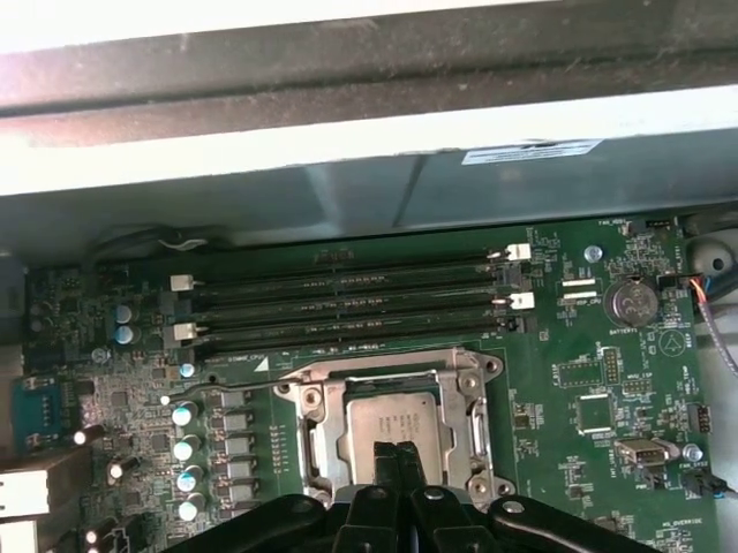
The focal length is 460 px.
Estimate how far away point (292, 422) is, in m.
0.204
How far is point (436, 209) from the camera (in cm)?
16.4
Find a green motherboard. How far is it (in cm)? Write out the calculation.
Pixel: (578, 308)
Edges: (15, 420), (699, 383)
Span in pixels = √((699 - 15)² + (420 - 383)²) = 685 px
Real span ≈ 30.4 cm
Depth = focal length · real span / span in pixels = 460 · 30.4 / 685 = 20.4 cm
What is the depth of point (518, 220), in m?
0.205
